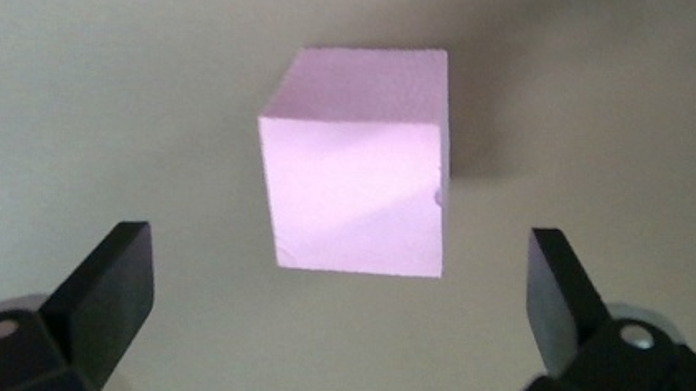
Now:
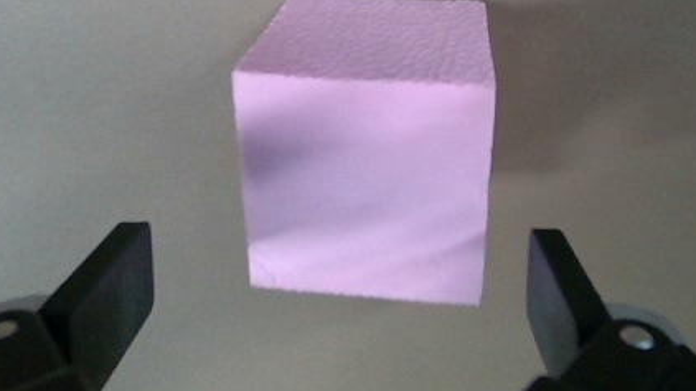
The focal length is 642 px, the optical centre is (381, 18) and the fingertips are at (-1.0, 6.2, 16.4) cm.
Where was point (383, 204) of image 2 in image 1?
[371, 208]
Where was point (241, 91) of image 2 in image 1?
[265, 131]
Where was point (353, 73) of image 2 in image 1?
[344, 116]
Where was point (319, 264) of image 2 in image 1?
[326, 252]
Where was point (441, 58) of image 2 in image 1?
[406, 102]
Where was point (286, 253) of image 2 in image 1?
[303, 243]
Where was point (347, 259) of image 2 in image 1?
[346, 248]
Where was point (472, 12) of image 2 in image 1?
[436, 60]
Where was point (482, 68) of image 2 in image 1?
[435, 109]
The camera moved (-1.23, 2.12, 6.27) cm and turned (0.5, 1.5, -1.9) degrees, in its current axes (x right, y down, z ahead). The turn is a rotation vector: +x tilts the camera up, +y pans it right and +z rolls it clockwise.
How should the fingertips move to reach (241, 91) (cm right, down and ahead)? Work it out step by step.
Same point in image 1: (265, 131)
Lens distortion: small
Without the rotation = (265, 131) rotated by (-0.5, -1.5, 1.9) degrees = (244, 133)
Disparity in y = 133 − 91 = 42 px
Pixels from centre = 133 − 18 = 115 px
Depth = (focal length × move down − pixels from centre × move ahead) ÷ disparity = (642 × 2.12 − 115 × 6.27) ÷ 42 = (1361.04 − 721.05) ÷ 42 = 639.99 ÷ 42 = 15.2 cm
Right of the camera = (x − centre x) × depth ÷ focal length = (241 − 381) × 15.2 ÷ 642 = -3.3 cm
Down from the camera = (y − centre y) × depth ÷ focal length = (91 − 18) × 15.2 ÷ 642 = 1.7 cm
Offset = (right, down, depth) − fingertips = (-3.3, 1.7, 15.2) − (-1.0, 6.2, 16.4) = (-2.3, -4.5, -1.2) cm
Between the fingers? no
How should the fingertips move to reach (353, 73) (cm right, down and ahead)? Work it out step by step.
Same point in image 1: (344, 116)
Lens distortion: small
Without the rotation = (344, 116) rotated by (-0.5, -1.5, 1.9) degrees = (324, 120)
Disparity in y = 120 − 73 = 47 px
Pixels from centre = 120 − 18 = 102 px
Depth = (focal length × move down − pixels from centre × move ahead) ÷ disparity = (642 × 2.12 − 102 × 6.27) ÷ 47 = (1361.04 − 639.54) ÷ 47 = 721.5 ÷ 47 = 15.4 cm
Right of the camera = (x − centre x) × depth ÷ focal length = (353 − 381) × 15.4 ÷ 642 = -0.7 cm
Down from the camera = (y − centre y) × depth ÷ focal length = (73 − 18) × 15.4 ÷ 642 = 1.3 cm
Offset = (right, down, depth) − fingertips = (-0.7, 1.3, 15.4) − (-1.0, 6.2, 16.4) = (0.3, -4.9, -1.0) cm
Between the fingers? no
